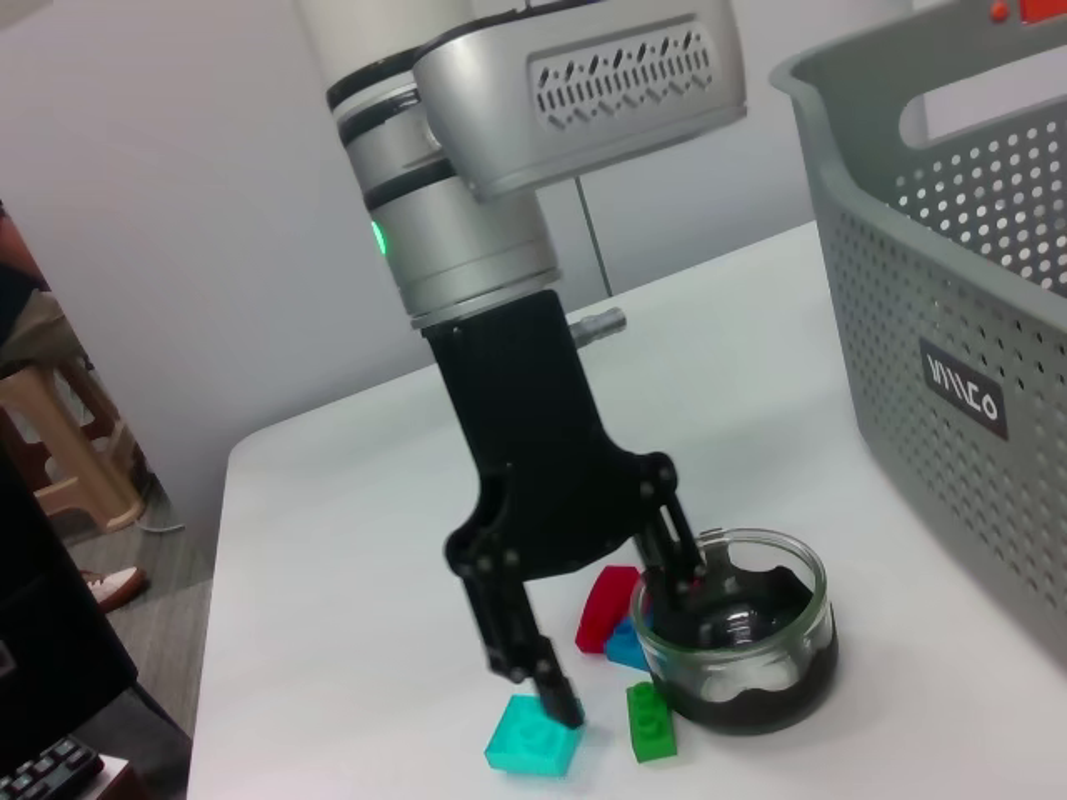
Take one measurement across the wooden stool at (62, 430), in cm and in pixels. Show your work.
True span ≈ 36.2 cm
Endpoints: (24, 368), (121, 528)
Apparent span = sqrt((121 - 24)^2 + (528 - 368)^2) = 187 px
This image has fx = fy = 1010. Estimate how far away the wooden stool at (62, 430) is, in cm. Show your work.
Distance from the camera = focal length * true span / apparent span = 1010 * 36.2 / 187 = 195.5 cm
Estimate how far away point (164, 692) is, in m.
1.55
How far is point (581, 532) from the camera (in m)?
0.35
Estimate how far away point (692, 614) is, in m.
0.40
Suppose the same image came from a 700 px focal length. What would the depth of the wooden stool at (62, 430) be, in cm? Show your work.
Distance from the camera = focal length * true span / apparent span = 700 * 36.2 / 187 = 135.5 cm
